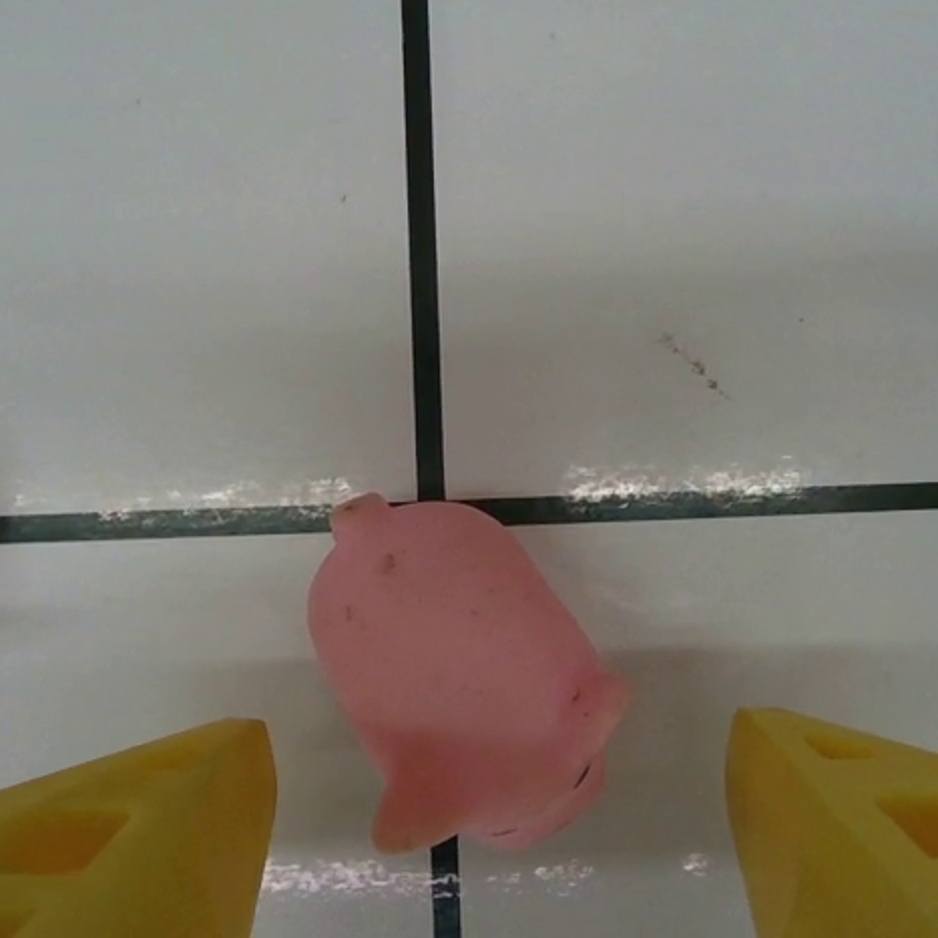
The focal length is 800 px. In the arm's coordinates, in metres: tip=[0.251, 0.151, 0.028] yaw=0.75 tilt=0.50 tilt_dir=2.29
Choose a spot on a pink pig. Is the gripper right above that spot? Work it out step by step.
Pink pig: pixel (483, 701)
Where the gripper would land: (497, 757)
Error right in the image ≈ -0.001 m
Error up in the image ≈ 0.008 m
Image right, in the arm's axes = (cos(yaw), sin(yaw)) = (cos(0.75), sin(0.75)) = (0.732, 0.682)
Image up, in the arm's axes = (-sin(yaw), cos(yaw)) = (-0.682, 0.732)
Move = error right · image right + error up · image up = -0.001 · (0.732, 0.682) + 0.008 · (-0.682, 0.732) = (-0.006, 0.005) m
Target = tip + move = (0.251, 0.151) + (-0.006, 0.005) = (0.245, 0.156) m
Distance to move = √((-0.006)² + 0.005²) = 0.008 m
Lined up (within 0.02 m)? 0.008 < 0.02, so yes
